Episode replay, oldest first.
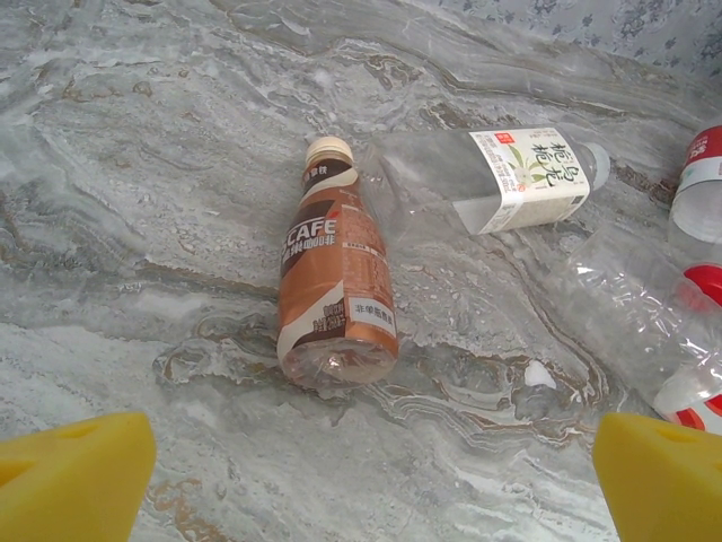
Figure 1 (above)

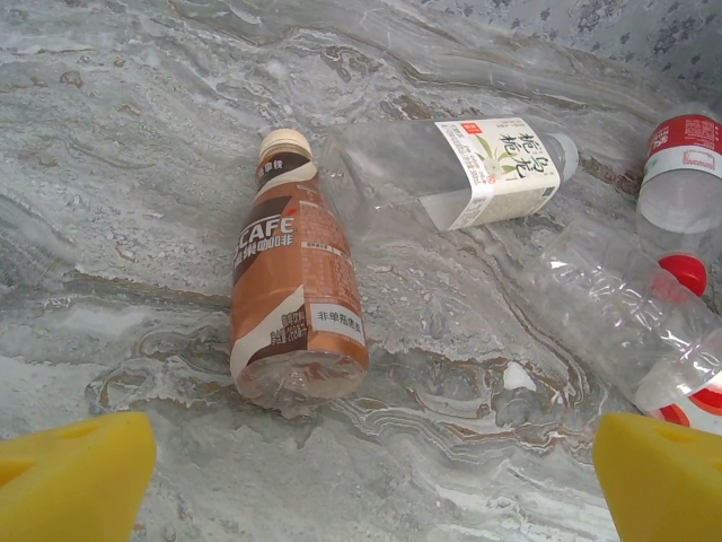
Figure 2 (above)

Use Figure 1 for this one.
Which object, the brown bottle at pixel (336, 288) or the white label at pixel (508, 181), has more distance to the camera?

the white label

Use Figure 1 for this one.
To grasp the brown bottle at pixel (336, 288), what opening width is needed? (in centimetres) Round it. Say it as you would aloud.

six centimetres

